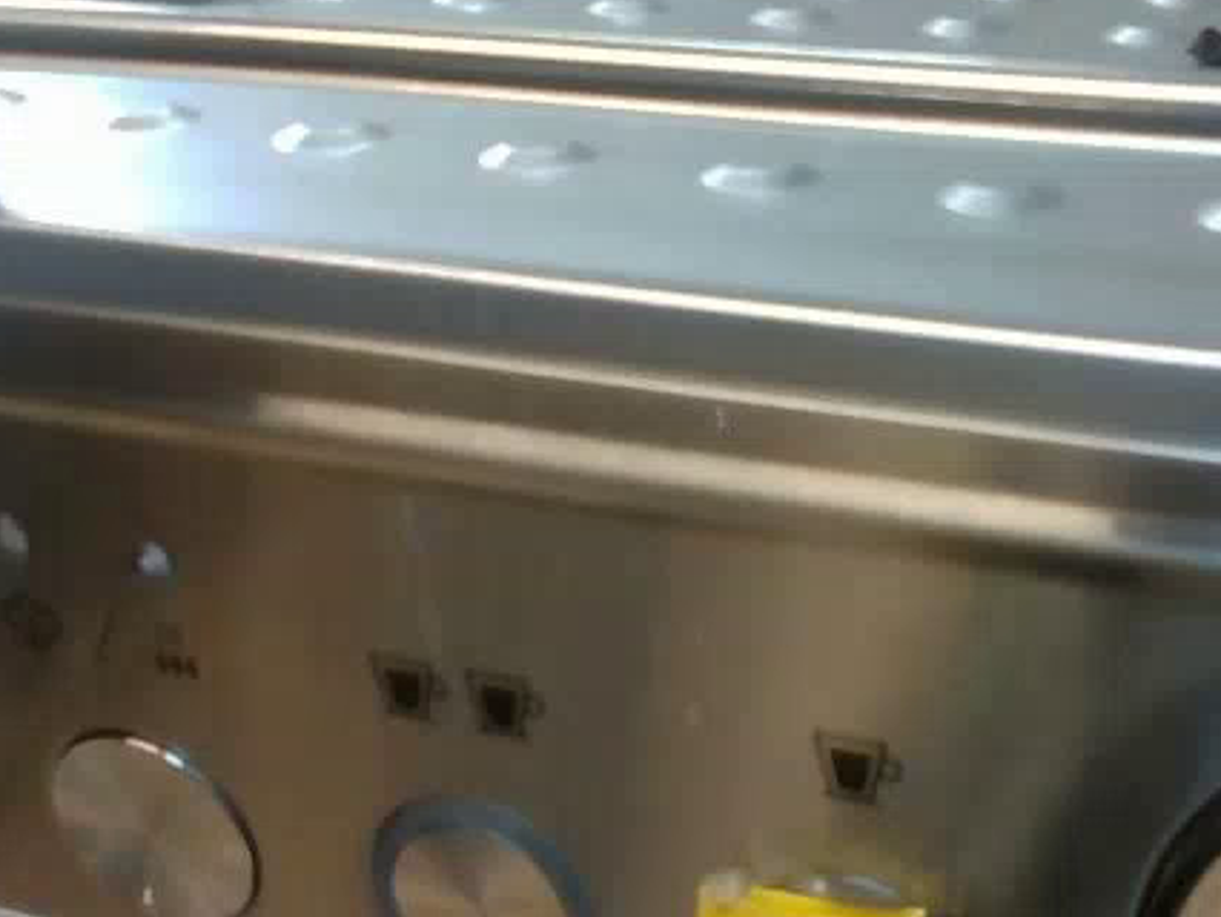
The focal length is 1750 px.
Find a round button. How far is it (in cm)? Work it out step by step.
Position in the image: (161, 838)
Endpoints: (70, 748), (237, 914)
Span in pixels = sqrt((237 - 70)^2 + (914 - 748)^2) = 235 px
Physical span ≈ 2.0 cm
Depth = focal length * physical span / span in pixels = 1750 * 2.0 / 235 = 14.9 cm
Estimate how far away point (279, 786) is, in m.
0.145
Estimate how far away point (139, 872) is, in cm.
15.9
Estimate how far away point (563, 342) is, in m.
0.111
